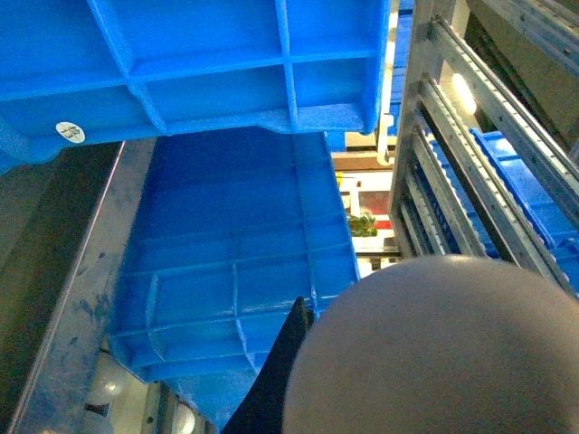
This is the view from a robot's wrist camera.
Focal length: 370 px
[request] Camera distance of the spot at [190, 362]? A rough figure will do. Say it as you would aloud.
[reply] twenty-seven centimetres
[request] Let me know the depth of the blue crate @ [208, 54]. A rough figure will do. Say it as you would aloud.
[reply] twelve centimetres
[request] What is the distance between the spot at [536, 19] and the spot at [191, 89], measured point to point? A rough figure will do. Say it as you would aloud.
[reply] sixty-one centimetres
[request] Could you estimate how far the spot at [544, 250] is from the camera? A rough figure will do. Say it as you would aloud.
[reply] sixty centimetres
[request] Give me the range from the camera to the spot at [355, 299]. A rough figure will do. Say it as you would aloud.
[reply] eight centimetres
